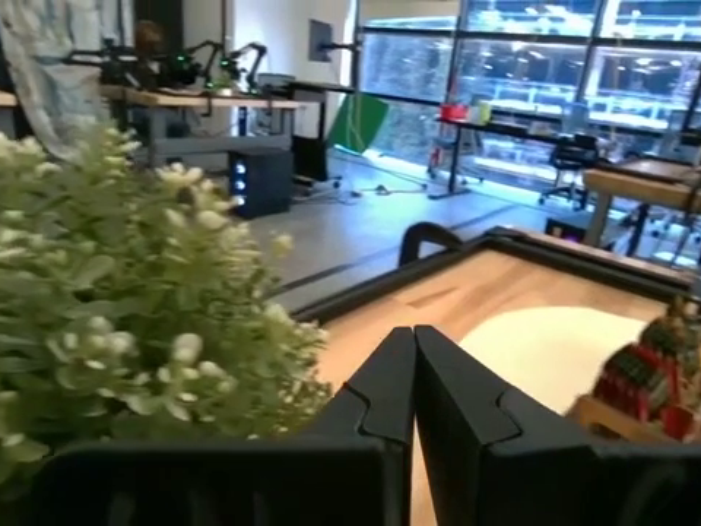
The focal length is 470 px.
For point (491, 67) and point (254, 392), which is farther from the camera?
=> Point (491, 67)
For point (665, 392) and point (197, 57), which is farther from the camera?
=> Point (197, 57)
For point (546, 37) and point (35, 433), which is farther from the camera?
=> Point (546, 37)
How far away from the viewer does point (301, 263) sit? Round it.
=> 9 ft
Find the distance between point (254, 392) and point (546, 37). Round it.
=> 14 ft
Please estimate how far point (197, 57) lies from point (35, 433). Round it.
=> 13 ft
